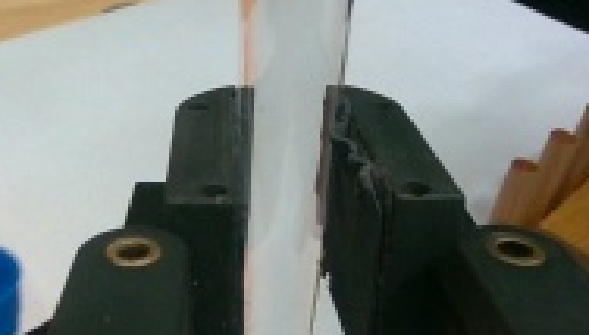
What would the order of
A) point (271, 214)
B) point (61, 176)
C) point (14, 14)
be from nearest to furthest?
point (271, 214), point (61, 176), point (14, 14)

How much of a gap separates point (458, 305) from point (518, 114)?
1.221 ft

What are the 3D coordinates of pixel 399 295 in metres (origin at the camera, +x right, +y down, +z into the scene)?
(0.012, 0.014, 0.080)

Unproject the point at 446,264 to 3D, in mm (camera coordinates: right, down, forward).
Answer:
(16, 10, 77)

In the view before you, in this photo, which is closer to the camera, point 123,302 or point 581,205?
point 123,302

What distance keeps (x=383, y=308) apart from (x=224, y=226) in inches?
0.80

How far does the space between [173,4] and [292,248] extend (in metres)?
0.405

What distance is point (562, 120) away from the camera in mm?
428

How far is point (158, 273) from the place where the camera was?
6.7 cm

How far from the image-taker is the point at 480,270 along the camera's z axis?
2.81 inches

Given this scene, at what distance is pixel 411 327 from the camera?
0.082 m

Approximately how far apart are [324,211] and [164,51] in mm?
348

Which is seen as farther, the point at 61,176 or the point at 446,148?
the point at 446,148

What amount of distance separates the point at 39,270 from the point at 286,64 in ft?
0.751

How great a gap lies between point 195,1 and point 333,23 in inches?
16.68

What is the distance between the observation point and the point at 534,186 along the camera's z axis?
0.263m

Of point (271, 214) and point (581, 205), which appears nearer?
point (271, 214)

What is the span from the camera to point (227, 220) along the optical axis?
0.078 m

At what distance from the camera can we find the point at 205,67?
0.408 metres

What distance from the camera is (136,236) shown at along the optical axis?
0.072 meters

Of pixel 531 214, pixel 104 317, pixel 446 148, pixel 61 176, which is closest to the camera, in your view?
pixel 104 317

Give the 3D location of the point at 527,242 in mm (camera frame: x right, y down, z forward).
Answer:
(25, 8, 77)

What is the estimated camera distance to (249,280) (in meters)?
0.089
